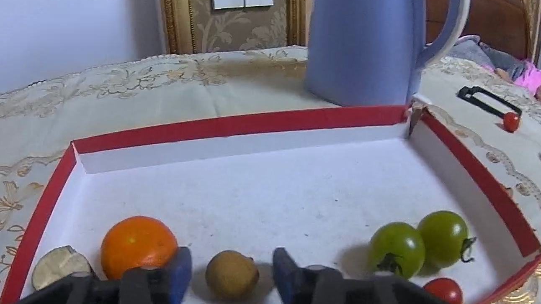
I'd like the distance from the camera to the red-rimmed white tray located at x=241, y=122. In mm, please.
248mm.

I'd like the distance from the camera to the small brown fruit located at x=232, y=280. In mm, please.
145mm.

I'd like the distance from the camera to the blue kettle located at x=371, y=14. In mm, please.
271mm.

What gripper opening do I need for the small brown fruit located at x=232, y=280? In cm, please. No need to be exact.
3cm.

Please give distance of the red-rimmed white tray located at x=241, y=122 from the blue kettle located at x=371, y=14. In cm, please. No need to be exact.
19cm.

